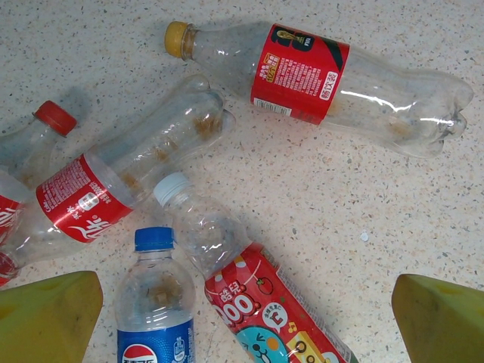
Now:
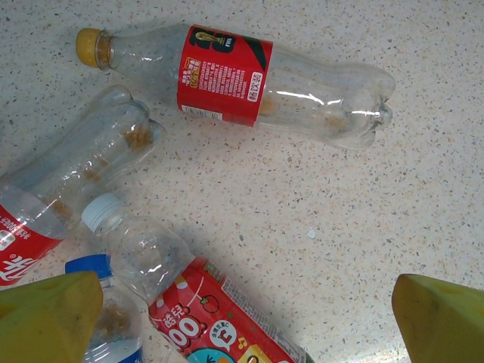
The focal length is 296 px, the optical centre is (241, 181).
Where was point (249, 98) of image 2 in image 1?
[321, 96]
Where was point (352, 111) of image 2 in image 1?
[422, 118]
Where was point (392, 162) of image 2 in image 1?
[456, 176]
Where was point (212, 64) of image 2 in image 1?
[290, 61]
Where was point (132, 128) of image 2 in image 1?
[208, 116]
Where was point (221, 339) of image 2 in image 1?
[273, 321]
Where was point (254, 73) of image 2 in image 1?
[329, 73]
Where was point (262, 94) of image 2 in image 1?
[335, 93]
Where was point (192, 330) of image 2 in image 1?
[246, 307]
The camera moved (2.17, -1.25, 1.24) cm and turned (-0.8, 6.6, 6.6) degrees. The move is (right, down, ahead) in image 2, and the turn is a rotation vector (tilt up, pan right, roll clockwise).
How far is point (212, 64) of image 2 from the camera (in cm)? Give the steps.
Match in image 1: (290, 61)
Lens distortion: small
Corrected for the turn = (290, 61) rotated by (0.8, -6.6, -6.6) degrees = (242, 54)
Parallax in x = 242 - 212 = 30 px
Pixels from centre = 242 - 241 = 1 px
Depth = (focal length * move right - pixels from centre * move ahead) / parallax = (296 * 2.17 - 1 * 1.24) / 30 = (642.32 - 1.24) / 30 = 641.08 / 30 = 21.4 cm
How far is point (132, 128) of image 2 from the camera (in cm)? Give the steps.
Match in image 1: (208, 116)
Lens distortion: small
Corrected for the turn = (208, 116) rotated by (0.8, -6.6, -6.6) degrees = (165, 117)
Parallax in x = 165 - 132 = 33 px
Pixels from centre = 165 - 241 = -76 px
Depth = (focal length * move right - pixels from centre * move ahead) / parallax = (296 * 2.17 - (-76) * 1.24) / 33 = (642.32 - (-94.24)) / 33 = 736.56 / 33 = 22.3 cm
